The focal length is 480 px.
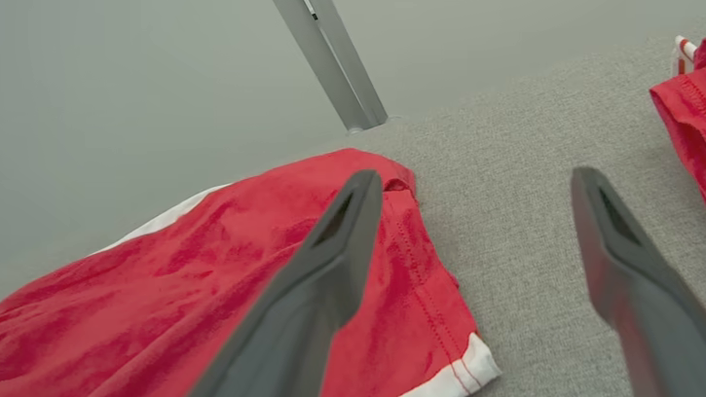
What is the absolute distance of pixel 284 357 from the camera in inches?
2.85

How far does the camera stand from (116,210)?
96.6 centimetres

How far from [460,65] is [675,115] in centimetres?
52.5

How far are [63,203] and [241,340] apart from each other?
1025 mm

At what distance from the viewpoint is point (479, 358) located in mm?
197

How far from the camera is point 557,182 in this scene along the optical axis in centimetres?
26.6

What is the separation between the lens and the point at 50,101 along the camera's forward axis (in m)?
0.846

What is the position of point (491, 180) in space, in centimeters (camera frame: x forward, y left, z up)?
(29.7, -8.7, 1.1)

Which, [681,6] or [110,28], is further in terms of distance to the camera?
[110,28]

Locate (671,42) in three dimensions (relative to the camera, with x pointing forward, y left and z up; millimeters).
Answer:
(340, -258, 126)

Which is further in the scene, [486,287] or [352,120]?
[352,120]

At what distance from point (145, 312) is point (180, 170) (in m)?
0.619

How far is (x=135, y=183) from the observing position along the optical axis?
925mm

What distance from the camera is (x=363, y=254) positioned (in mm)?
95

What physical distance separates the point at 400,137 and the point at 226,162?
525mm

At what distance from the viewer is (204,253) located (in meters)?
0.363

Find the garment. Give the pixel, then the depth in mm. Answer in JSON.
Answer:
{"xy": [205, 303], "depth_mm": 259}

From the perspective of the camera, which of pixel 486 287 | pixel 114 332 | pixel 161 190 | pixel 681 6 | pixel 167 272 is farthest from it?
pixel 161 190
